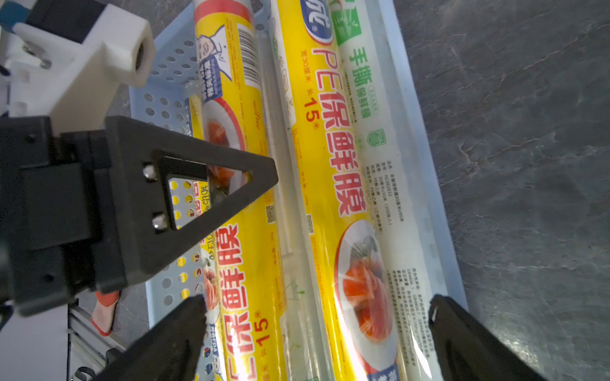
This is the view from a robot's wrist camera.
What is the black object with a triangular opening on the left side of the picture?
It is a finger of the gripper.
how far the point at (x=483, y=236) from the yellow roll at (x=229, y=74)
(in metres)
0.195
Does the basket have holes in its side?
Yes, it does.
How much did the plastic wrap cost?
Can't tell from the photo.
